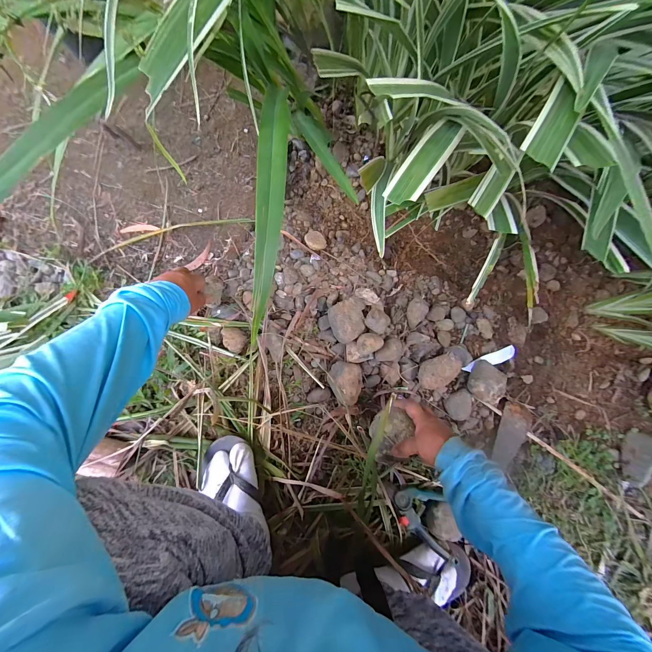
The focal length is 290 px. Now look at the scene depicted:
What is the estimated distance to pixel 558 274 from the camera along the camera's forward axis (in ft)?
1.994

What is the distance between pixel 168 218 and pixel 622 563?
113.8 cm

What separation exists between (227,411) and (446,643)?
44.2 centimetres

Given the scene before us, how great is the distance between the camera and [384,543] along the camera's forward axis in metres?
0.524

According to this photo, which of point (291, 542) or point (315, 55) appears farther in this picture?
point (291, 542)

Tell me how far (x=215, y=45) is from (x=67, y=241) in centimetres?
48.0

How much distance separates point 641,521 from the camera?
600 mm

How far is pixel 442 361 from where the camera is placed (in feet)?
1.717

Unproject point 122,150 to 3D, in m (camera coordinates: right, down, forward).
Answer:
(-0.396, -0.341, 0.559)

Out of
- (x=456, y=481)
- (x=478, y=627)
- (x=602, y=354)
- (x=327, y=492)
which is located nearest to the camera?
(x=456, y=481)

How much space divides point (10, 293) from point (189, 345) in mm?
334

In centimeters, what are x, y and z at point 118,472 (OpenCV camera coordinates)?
(-34.2, 24.2, 47.4)

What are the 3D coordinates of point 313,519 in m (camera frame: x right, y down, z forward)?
(-0.023, 0.347, 0.517)

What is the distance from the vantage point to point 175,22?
20.9 centimetres

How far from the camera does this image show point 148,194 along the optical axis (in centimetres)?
55.7

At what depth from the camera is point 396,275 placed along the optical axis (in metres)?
0.605

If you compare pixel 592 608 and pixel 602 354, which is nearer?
pixel 592 608

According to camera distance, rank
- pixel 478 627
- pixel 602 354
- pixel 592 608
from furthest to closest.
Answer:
pixel 602 354, pixel 478 627, pixel 592 608

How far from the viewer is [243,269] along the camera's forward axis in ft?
1.852

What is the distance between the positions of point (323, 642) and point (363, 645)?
34 mm

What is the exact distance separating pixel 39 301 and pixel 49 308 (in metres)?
0.030

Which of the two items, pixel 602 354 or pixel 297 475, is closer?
pixel 297 475

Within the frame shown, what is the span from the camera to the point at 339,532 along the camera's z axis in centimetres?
51.4
